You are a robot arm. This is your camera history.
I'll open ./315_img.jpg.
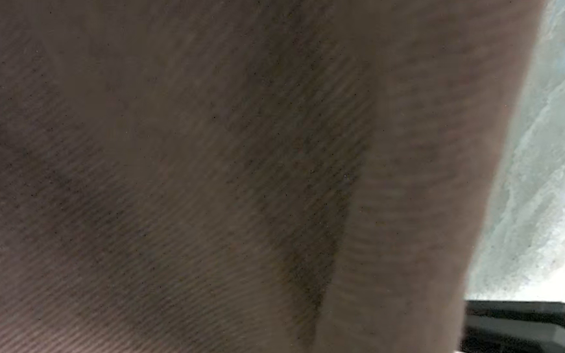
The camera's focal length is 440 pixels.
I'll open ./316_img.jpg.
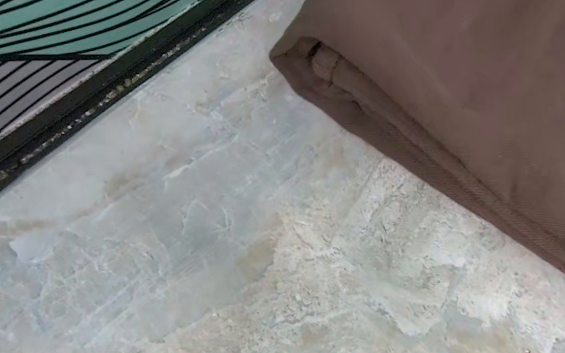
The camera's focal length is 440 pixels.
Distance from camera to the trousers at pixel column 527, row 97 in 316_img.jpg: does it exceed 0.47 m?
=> No
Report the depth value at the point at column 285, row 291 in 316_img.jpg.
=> Approximately 0.220 m.
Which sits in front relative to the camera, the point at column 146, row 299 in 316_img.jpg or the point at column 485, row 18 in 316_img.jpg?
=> The point at column 146, row 299 in 316_img.jpg, I think.
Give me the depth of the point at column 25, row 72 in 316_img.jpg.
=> The point at column 25, row 72 in 316_img.jpg sits about 0.279 m away.
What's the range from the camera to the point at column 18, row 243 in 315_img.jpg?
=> The depth is 0.099 m.
